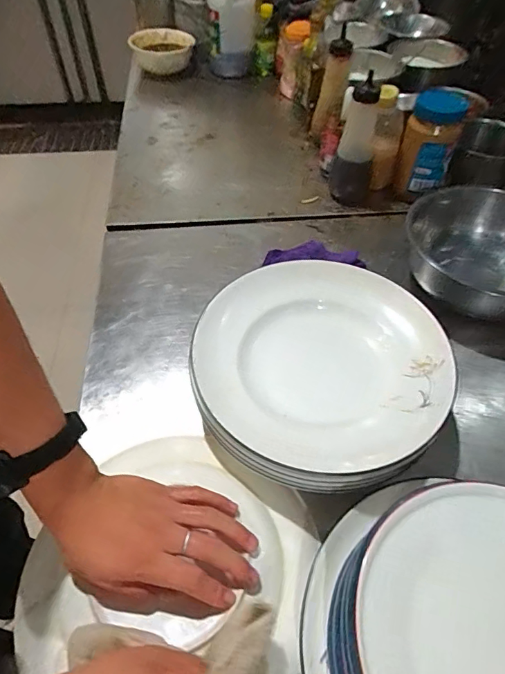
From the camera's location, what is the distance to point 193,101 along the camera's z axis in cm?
120.6

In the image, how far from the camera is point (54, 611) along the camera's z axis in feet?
1.29

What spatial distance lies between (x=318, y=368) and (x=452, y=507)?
0.22 m

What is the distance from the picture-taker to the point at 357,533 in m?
0.42

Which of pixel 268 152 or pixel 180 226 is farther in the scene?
pixel 268 152

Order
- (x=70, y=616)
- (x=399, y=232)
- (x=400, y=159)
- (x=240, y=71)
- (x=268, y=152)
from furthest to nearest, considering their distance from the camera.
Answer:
1. (x=240, y=71)
2. (x=268, y=152)
3. (x=400, y=159)
4. (x=399, y=232)
5. (x=70, y=616)

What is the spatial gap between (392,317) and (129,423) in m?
0.36

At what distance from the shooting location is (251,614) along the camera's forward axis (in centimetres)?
36.3

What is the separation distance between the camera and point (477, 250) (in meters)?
0.74

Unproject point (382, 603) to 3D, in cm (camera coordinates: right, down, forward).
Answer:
(10.4, 21.3, 35.5)

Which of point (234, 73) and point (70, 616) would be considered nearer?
point (70, 616)

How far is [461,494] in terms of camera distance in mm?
388

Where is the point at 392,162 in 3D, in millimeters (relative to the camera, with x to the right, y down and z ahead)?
(260, -323, 825)

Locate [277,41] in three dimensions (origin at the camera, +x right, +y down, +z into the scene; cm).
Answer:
(6.9, -82.6, 124.3)

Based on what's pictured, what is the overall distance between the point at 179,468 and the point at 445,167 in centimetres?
66.0

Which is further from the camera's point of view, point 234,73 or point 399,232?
point 234,73

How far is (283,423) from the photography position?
0.49 meters

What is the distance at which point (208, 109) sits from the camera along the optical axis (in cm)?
116.4

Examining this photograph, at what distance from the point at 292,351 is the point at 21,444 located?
12.60 inches

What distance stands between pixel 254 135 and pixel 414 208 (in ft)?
1.52

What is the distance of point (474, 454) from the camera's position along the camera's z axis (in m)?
0.54

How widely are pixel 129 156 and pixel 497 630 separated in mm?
975

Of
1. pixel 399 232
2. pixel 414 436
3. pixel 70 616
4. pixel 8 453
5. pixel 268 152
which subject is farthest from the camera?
pixel 268 152
